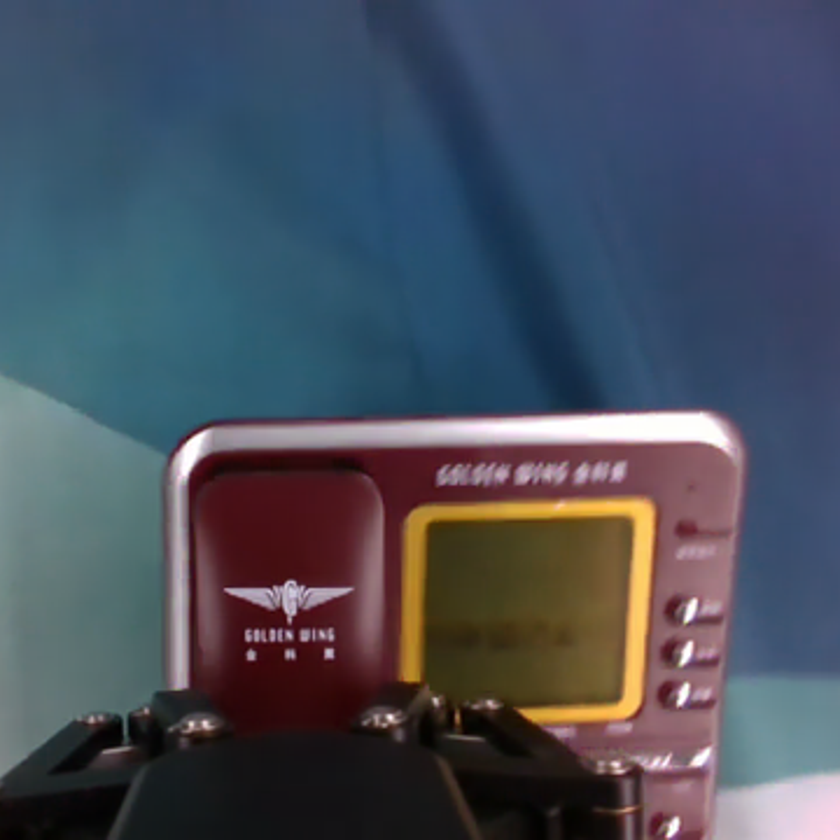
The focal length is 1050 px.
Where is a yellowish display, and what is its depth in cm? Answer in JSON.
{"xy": [530, 570], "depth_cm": 30.2}
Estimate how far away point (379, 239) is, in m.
0.363
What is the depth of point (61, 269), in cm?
35.3
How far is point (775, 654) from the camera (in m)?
0.374
